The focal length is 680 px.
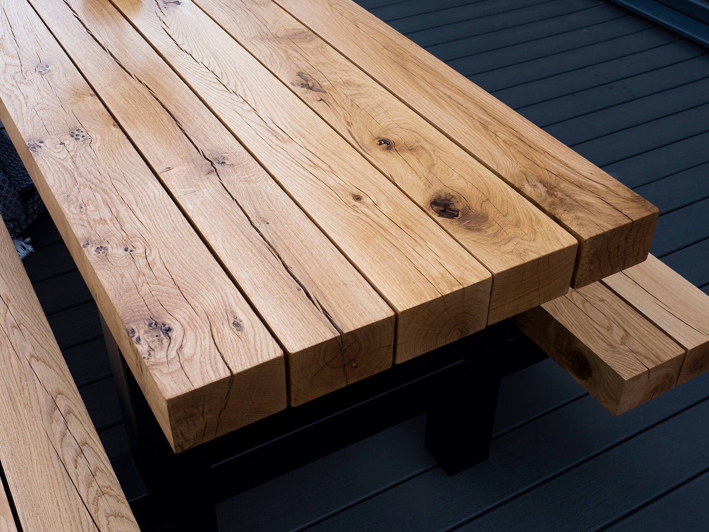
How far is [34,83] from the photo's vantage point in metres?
1.52

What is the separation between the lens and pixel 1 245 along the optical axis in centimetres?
154

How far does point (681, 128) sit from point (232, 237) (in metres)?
2.66

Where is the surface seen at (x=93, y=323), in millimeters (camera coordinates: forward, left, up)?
(2176, 830, -183)

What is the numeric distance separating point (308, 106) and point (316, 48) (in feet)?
1.00

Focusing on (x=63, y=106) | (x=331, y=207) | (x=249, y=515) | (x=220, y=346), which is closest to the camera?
(x=220, y=346)

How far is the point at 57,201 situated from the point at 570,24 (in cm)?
359

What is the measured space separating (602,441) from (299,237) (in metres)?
1.18

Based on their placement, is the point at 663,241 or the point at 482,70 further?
the point at 482,70

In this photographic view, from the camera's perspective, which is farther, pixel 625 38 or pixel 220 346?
pixel 625 38

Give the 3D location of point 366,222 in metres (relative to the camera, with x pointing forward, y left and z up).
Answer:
(1.14, -0.02, 0.07)

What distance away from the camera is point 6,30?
1.76 m

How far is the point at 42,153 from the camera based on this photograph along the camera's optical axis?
129cm

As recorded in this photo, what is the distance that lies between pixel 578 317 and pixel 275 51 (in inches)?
36.9

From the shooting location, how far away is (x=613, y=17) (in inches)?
162

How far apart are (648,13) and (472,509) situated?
344 centimetres

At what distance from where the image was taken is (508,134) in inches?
53.5

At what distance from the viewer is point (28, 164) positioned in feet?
4.47

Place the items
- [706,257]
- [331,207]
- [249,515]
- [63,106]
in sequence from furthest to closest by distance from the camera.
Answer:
[706,257]
[249,515]
[63,106]
[331,207]

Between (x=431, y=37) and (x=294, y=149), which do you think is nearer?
(x=294, y=149)

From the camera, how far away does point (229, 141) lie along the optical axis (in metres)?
1.33

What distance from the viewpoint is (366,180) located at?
123 centimetres

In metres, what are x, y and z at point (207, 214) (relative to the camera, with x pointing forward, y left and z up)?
(1.15, 0.25, 0.09)
